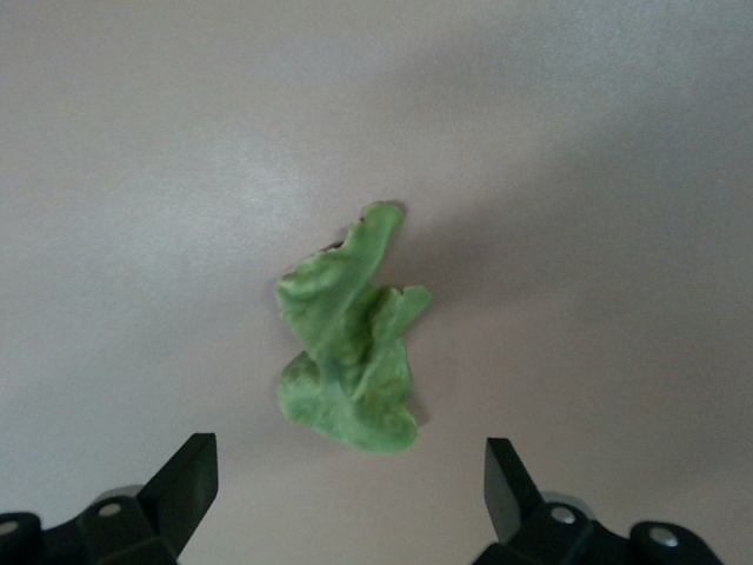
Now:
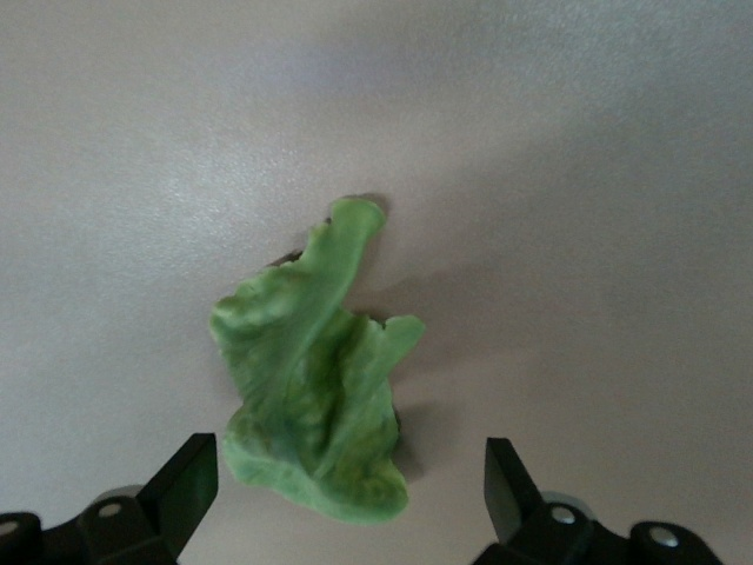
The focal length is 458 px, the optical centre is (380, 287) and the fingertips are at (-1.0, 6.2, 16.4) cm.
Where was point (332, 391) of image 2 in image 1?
[364, 340]
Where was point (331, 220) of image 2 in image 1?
[364, 219]
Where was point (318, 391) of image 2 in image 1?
[354, 341]
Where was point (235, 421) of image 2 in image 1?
[290, 369]
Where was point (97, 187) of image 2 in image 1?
[194, 194]
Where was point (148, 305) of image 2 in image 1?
[226, 282]
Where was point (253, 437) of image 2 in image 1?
[305, 376]
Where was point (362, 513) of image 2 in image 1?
[383, 439]
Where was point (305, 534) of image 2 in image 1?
[336, 467]
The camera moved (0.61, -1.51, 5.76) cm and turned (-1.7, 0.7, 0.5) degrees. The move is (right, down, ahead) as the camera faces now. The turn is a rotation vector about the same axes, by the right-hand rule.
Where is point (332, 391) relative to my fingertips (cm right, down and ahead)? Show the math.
Same point in image 1: (364, 340)
Lens distortion: small
Corrected for the turn = (364, 340) rotated by (1.7, -0.7, -0.5) degrees = (359, 326)
Disparity in y = 326 - 391 = -65 px
Pixels from centre = 326 - 287 = 39 px
Depth = (focal length * move down - pixels from centre * move ahead) / disparity = (458 * (-1.51) - 39 * 5.76) / (-65) = (-691.58 - 224.64) / (-65) = -916.22 / (-65) = 14.1 cm
Right of the camera = (x - centre x) * depth / focal length = (332 - 380) * 14.1 / 458 = -1.5 cm
Down from the camera = (y - centre y) * depth / focal length = (391 - 287) * 14.1 / 458 = 3.2 cm
Offset = (right, down, depth) - fingertips = (-1.5, 3.2, 14.1) - (-1.0, 6.2, 16.4) = (-0.5, -3.0, -2.3) cm
If I closed now, would that point be between the fingertips? no
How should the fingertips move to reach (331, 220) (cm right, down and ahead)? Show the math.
Same point in image 1: (364, 219)
Lens distortion: small
Corrected for the turn = (364, 219) rotated by (1.7, -0.7, -0.5) degrees = (358, 205)
Disparity in x = 358 - 331 = 27 px
Pixels from centre = 358 - 380 = -22 px
Depth = (focal length * move right - pixels from centre * move ahead) / disparity = (458 * 0.61 - (-22) * 5.76) / 27 = (279.38 - (-126.72)) / 27 = 406.1 / 27 = 15.0 cm
Right of the camera = (x - centre x) * depth / focal length = (331 - 380) * 15.0 / 458 = -1.6 cm
Down from the camera = (y - centre y) * depth / focal length = (220 - 287) * 15.0 / 458 = -2.2 cm
Offset = (right, down, depth) - fingertips = (-1.6, -2.2, 15.0) - (-1.0, 6.2, 16.4) = (-0.6, -8.4, -1.4) cm
If I closed now, would that point be between the fingertips? no
